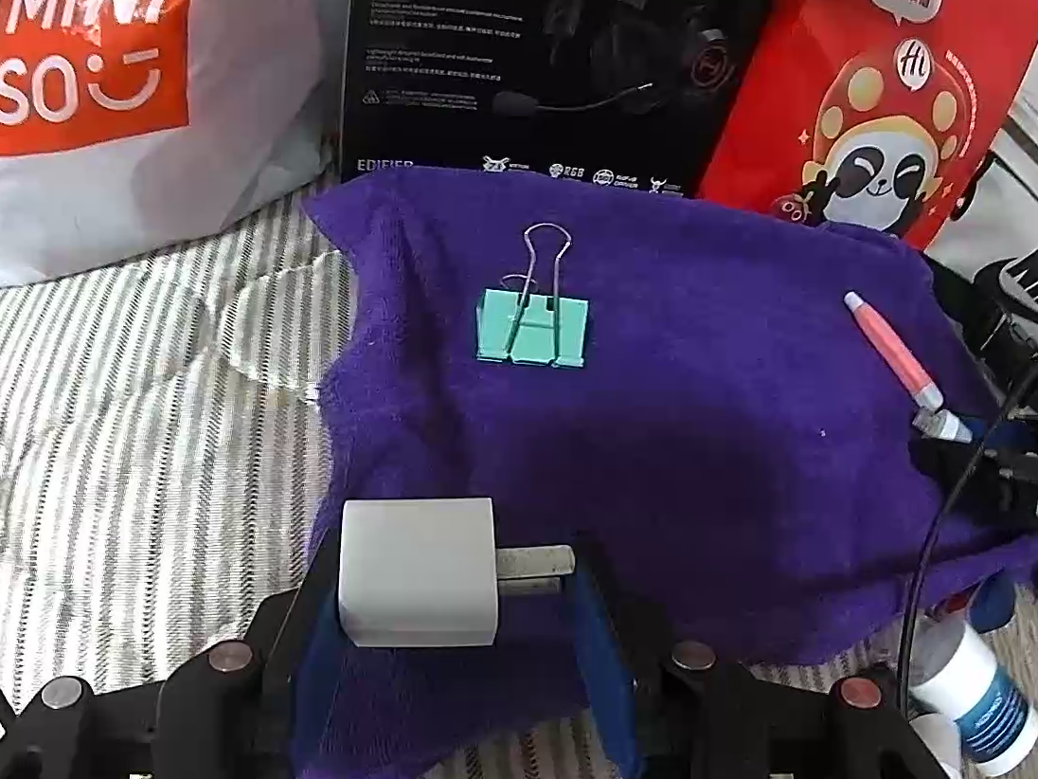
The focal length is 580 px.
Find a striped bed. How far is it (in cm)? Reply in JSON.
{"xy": [89, 460], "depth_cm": 17.7}
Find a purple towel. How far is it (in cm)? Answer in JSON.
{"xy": [705, 460], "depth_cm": 21.0}
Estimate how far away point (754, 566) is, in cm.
18.4
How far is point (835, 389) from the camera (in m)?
0.248
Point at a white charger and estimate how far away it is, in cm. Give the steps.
Position in the image: (416, 574)
Opposite edges: (455, 498), (455, 645)
Apparent span = 645 − 498 = 147 px
Real span ≈ 2.7 cm
Distance from the camera = focal length × real span / apparent span = 580 × 2.7 / 147 = 10.7 cm
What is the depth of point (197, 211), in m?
0.232
